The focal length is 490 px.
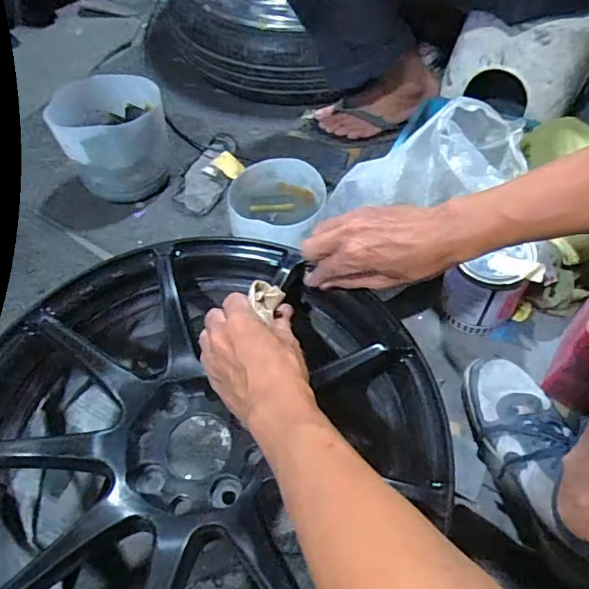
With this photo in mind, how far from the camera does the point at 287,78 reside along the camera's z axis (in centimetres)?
90.4

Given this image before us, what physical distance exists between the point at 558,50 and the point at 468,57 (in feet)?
0.467

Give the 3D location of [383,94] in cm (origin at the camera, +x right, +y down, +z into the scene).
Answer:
(16.1, -36.0, 88.0)

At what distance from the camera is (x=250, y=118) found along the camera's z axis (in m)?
0.956

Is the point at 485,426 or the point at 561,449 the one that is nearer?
the point at 561,449

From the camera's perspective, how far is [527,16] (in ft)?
2.517

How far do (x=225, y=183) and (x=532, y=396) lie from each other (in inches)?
23.31

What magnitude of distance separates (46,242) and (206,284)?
0.360m

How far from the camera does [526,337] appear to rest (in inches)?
27.95

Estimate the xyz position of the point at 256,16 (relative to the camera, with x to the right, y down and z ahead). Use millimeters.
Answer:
(-66, -489, 862)

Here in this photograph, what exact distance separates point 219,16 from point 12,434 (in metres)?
0.770

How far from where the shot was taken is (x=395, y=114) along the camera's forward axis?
3.087 feet

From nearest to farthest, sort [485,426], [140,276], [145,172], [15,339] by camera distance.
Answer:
[15,339] → [140,276] → [485,426] → [145,172]

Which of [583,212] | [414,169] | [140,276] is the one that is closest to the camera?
[583,212]

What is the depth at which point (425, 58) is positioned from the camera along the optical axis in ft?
3.571

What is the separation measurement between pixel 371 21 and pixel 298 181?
25.9 cm

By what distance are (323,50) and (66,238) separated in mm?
503

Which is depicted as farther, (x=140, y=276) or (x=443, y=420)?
(x=140, y=276)

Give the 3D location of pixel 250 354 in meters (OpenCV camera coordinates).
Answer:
(-0.036, 0.049, 0.401)

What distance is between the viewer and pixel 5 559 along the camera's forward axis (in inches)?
16.34

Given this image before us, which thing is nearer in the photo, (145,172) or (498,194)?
(498,194)

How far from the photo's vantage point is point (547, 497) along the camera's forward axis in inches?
20.08

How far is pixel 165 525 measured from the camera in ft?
1.317
